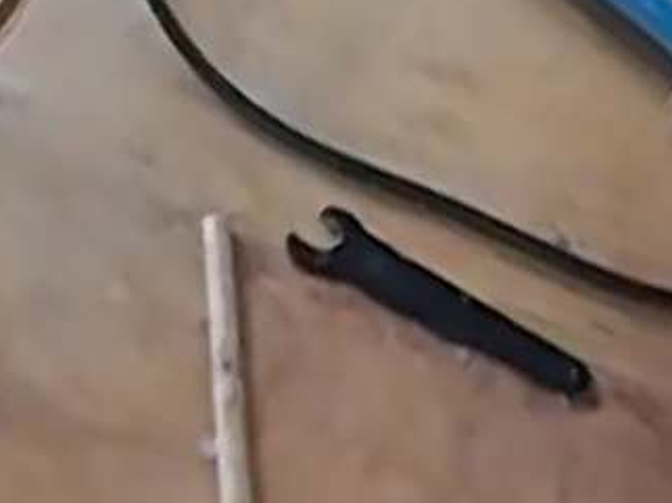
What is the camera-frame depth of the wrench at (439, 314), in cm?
57.4
